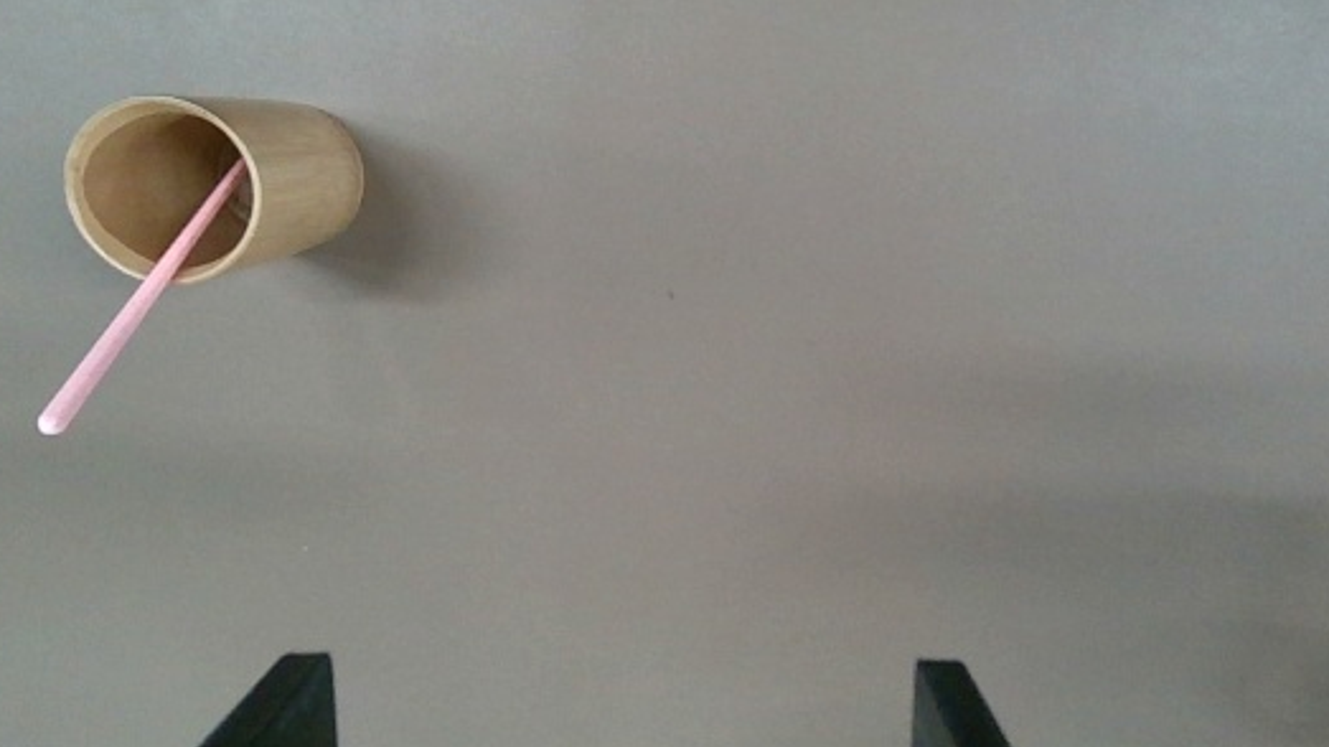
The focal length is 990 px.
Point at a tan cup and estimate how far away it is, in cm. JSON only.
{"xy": [148, 156], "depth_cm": 45.3}
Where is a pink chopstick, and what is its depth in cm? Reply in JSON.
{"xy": [64, 407], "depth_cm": 35.2}
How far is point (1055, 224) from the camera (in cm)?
52.9
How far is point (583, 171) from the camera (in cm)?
52.8
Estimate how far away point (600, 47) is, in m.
0.514
